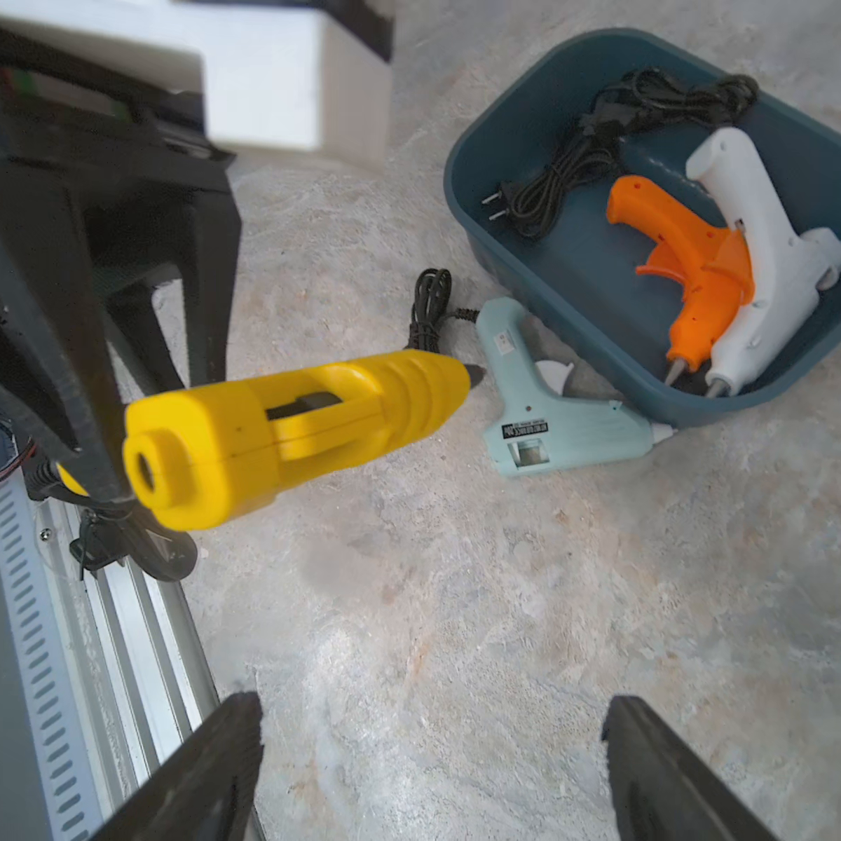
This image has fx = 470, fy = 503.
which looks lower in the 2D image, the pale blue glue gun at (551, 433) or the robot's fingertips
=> the robot's fingertips
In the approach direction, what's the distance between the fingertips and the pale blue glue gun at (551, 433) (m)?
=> 0.208 metres
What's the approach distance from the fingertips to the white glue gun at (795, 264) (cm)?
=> 21.9 centimetres
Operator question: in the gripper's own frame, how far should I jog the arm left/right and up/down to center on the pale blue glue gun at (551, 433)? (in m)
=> 0.074 metres right, then 0.039 metres down
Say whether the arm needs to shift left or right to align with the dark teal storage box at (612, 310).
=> right
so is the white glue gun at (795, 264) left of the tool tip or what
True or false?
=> false
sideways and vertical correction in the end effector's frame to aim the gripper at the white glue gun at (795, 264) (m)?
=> 0.203 metres right, then 0.055 metres up
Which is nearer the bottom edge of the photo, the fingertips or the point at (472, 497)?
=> the fingertips
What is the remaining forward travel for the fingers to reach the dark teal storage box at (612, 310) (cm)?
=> 27.5 centimetres
